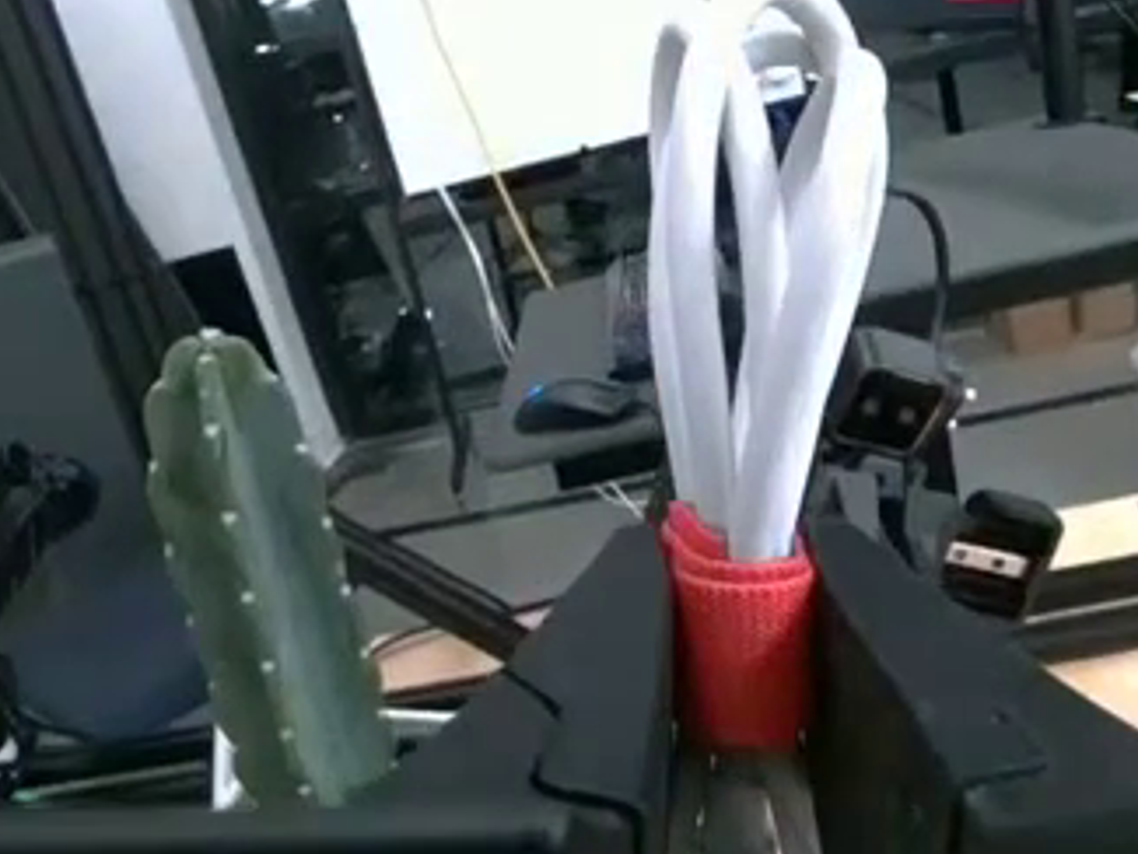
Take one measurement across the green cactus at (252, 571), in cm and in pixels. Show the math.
True size ≈ 6.4 cm
Endpoints: (179, 588), (343, 551)
Apparent size = √((343 − 179)² + (588 − 551)²) = 168 px
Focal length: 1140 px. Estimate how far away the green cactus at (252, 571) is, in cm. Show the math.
Depth = focal length × true size / apparent size = 1140 × 6.4 / 168 = 43.4 cm
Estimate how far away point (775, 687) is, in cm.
9.0
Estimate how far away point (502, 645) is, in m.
0.75
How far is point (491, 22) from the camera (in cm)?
329.6
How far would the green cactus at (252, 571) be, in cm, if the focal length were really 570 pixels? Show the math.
Depth = focal length × true size / apparent size = 570 × 6.4 / 168 = 21.7 cm
